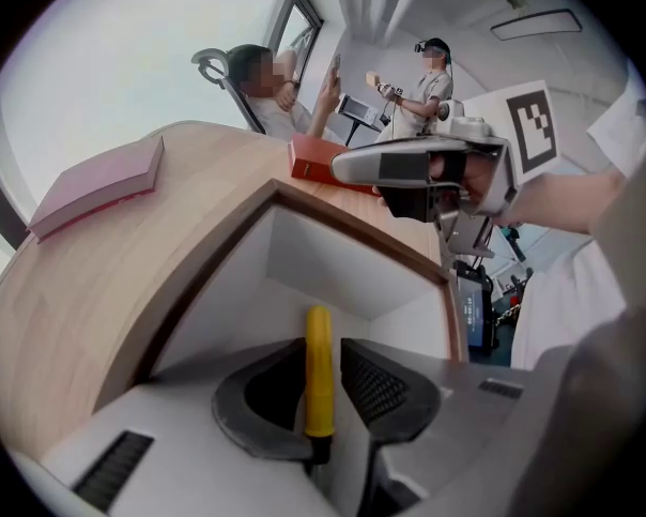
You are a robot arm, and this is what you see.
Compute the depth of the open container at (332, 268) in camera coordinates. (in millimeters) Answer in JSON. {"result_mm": 108}
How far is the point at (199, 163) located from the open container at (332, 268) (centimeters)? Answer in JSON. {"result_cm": 29.1}
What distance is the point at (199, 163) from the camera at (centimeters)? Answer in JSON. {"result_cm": 20.8}
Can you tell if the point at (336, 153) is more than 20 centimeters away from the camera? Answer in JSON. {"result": true}
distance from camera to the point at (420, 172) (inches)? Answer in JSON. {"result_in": 3.8}
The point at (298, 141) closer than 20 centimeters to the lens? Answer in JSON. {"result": false}
